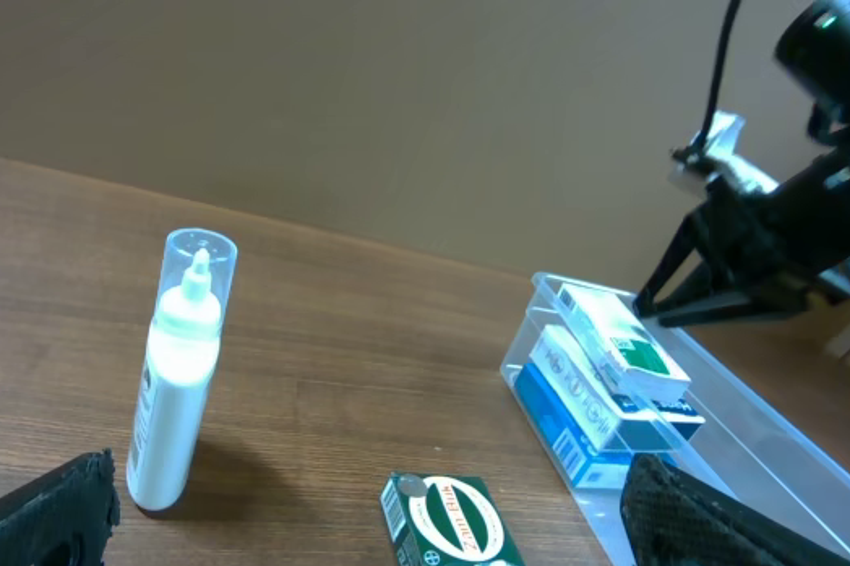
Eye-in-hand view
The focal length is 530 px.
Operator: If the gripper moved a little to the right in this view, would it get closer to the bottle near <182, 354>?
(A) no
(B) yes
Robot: A
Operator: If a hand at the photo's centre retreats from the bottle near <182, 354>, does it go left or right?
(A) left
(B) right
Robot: B
